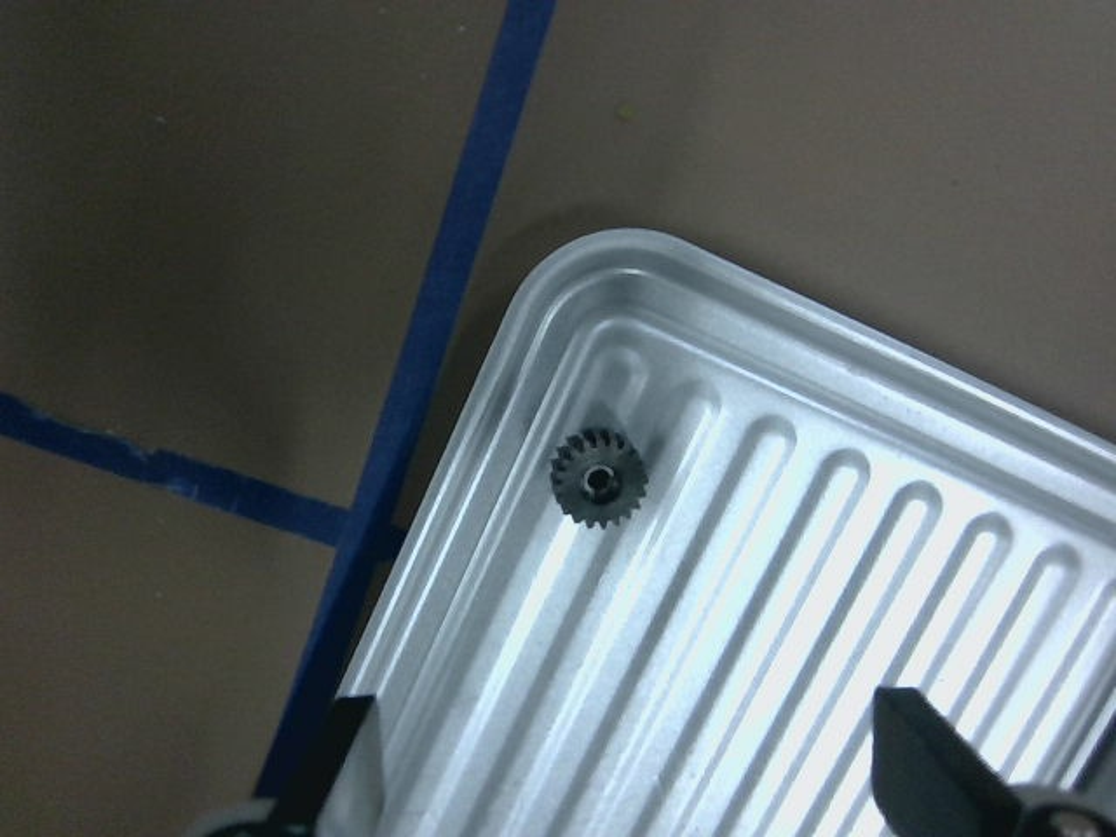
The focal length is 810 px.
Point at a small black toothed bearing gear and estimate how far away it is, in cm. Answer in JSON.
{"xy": [598, 475], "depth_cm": 18.9}
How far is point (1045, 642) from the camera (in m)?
0.205
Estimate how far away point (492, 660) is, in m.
0.200
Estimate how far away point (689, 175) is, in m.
0.186
